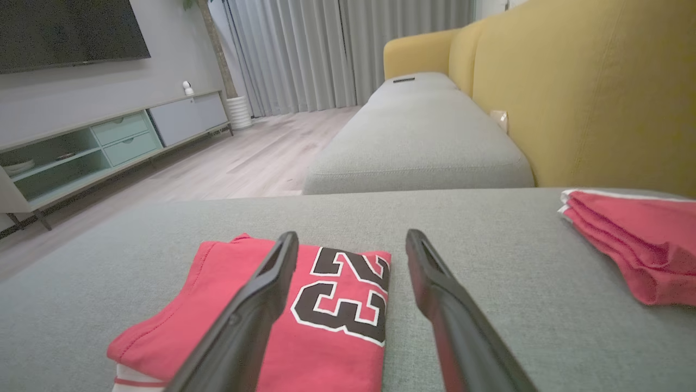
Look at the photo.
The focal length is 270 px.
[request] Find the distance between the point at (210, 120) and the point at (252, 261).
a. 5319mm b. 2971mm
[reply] b. 2971mm
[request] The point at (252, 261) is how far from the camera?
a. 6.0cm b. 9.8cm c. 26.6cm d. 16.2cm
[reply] c. 26.6cm
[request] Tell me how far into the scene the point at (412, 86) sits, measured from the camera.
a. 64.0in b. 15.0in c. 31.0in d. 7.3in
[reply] a. 64.0in
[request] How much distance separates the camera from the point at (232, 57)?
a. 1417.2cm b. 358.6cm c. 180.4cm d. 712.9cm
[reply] b. 358.6cm
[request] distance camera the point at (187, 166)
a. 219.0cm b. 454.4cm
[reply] a. 219.0cm
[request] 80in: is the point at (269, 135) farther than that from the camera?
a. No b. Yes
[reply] b. Yes
